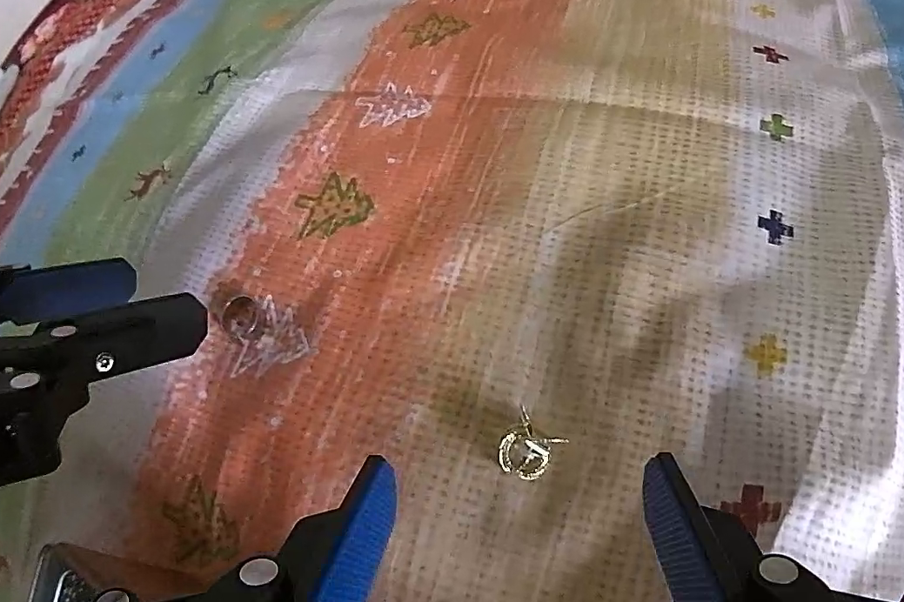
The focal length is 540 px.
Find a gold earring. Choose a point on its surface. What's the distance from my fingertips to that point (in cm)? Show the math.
Where the fingertips would meet: pixel (532, 488), depth ~ 12.9 cm
Gold earring: pixel (526, 451), depth ~ 17.6 cm
Forward = object depth - fingertip depth = 17.6 - 12.9 = 4.7 cm
Right of the fingertips ~ -0.1 cm
Down from the fingertips ~ 0.0 cm
Distance = sqrt(forward**2 + right**2 + down**2) = sqrt(4.7**2 + (-0.1)**2 + 0.0**2) = 4.7 cm
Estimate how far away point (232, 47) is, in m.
0.301
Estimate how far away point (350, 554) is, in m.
0.088
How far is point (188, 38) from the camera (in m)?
0.323
